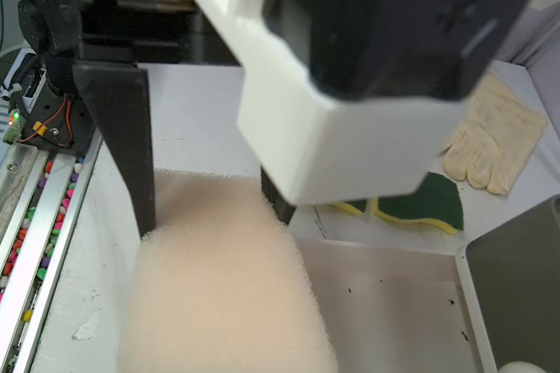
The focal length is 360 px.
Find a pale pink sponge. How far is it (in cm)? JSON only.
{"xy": [226, 355], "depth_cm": 10.8}
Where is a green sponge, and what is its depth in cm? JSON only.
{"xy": [432, 206], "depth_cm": 45.2}
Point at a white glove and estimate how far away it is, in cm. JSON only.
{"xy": [493, 142], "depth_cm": 55.5}
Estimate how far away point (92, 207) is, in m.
0.39
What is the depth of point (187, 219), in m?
0.15
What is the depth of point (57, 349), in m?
0.32
